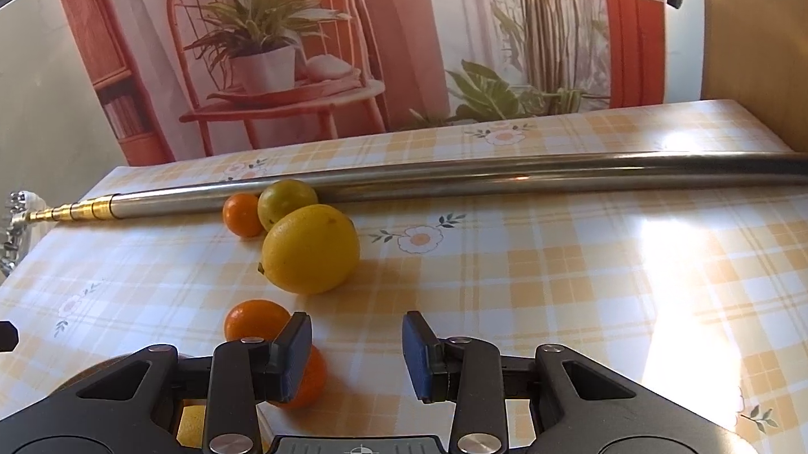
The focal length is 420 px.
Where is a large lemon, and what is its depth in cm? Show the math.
Pixel: (311, 249)
Endpoints: (276, 285), (346, 216)
Size in pixels = √((346 − 276)² + (285 − 216)²) = 98 px
Actual size ≈ 6.1 cm
Distance = focal length × actual size / size in pixels = 420 × 6.1 / 98 = 26.1 cm
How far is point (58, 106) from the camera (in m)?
1.032
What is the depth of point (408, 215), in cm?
31.8
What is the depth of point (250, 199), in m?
0.339
